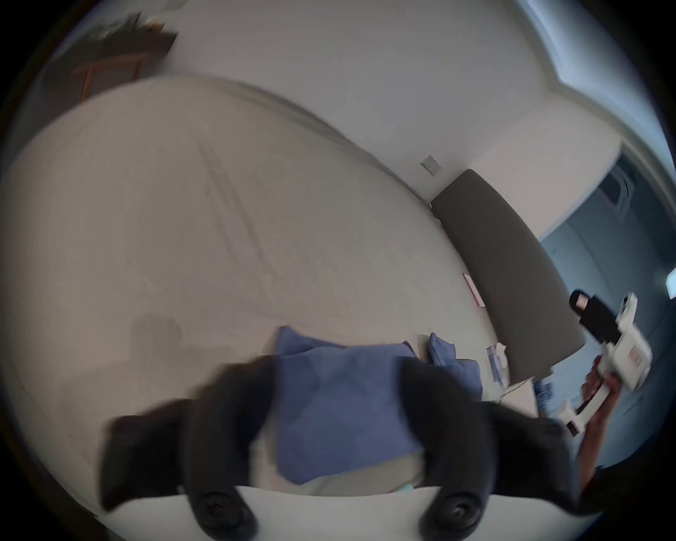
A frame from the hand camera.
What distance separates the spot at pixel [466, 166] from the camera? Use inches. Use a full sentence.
The camera is separated from the spot at pixel [466, 166] by 51.4 inches.
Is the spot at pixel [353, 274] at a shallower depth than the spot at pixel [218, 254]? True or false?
False
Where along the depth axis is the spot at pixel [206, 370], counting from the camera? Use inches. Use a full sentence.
From the lens, the spot at pixel [206, 370] is about 5.3 inches away.
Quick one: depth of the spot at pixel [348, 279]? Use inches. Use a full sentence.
The spot at pixel [348, 279] sits 12.7 inches from the camera.
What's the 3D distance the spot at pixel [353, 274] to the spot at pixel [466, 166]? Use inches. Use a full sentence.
Taking depth into account, the spot at pixel [353, 274] and the spot at pixel [466, 166] are 66.0 inches apart.
